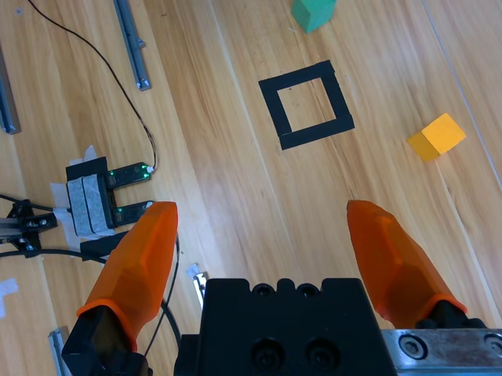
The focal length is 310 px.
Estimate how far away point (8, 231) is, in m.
0.371
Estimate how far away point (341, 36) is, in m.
0.426
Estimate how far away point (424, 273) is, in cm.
9.6
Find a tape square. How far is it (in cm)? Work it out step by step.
Location: (272, 113)
Edges: (271, 116), (341, 93)
Size in the image = sqrt((341 - 271)^2 + (116 - 93)^2) = 74 px
Actual size ≈ 10.1 cm
Distance from the camera = focal length * actual size / size in the image = 310 * 10.1 / 74 = 42.3 cm
